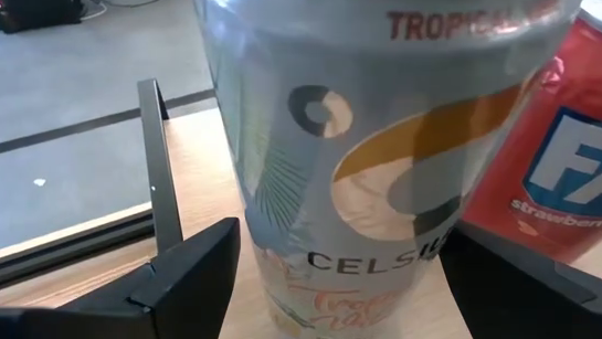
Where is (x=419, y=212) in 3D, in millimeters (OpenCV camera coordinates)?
(22, 8, 67)

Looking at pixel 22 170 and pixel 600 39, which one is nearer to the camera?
pixel 600 39

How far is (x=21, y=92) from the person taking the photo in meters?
1.872

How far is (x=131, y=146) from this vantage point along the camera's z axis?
1.617 m

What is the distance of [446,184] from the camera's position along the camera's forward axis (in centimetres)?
6.3

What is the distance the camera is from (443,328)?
15.8 centimetres

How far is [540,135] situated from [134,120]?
1849 mm

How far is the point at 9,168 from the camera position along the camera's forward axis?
1542mm

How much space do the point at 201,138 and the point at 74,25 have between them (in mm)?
2642

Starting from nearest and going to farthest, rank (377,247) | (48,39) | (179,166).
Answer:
(377,247) → (179,166) → (48,39)

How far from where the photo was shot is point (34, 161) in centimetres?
156.7

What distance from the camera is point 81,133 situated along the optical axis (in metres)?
1.674

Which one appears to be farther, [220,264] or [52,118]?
[52,118]

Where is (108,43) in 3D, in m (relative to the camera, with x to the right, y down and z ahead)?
(-1.154, -0.757, 2.165)

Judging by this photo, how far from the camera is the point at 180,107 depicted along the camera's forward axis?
178.0 centimetres

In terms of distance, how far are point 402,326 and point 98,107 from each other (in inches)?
77.63

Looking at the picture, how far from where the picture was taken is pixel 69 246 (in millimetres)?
335

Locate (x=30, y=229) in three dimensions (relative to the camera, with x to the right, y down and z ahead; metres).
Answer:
(-1.015, 0.224, 1.352)

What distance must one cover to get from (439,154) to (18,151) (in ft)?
6.584

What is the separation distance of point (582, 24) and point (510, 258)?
0.070m

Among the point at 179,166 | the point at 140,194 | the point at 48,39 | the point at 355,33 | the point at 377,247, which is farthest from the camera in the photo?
the point at 48,39

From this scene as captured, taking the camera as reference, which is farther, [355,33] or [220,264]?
[220,264]

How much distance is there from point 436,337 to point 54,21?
286.5 centimetres
